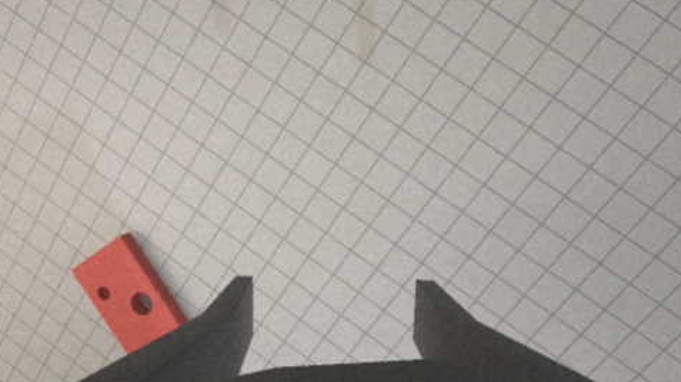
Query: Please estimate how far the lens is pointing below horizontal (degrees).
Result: 82
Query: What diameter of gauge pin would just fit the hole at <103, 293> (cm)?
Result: 0.8
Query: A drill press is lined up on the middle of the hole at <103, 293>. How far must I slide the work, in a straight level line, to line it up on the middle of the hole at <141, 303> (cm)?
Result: 2.2
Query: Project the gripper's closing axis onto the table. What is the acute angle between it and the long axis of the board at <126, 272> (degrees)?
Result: 56
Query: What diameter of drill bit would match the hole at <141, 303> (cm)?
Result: 1.3
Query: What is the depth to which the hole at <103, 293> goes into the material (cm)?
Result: 0.5
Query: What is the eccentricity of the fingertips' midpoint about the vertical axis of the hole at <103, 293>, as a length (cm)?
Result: 13.1
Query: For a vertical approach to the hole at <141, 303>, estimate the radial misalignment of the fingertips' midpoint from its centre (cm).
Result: 11.1
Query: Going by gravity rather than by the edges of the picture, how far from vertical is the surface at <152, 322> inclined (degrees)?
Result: 89
